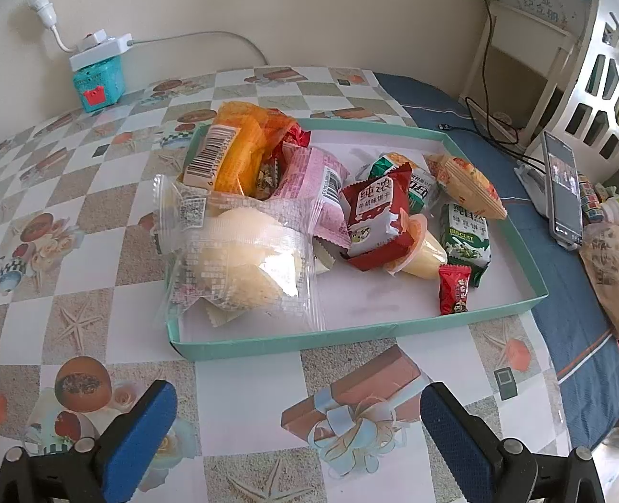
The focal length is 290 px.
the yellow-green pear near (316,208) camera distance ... Not in view.
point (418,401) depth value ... 162 millimetres.
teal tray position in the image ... (338,335)
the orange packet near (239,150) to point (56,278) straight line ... 193 millimetres.
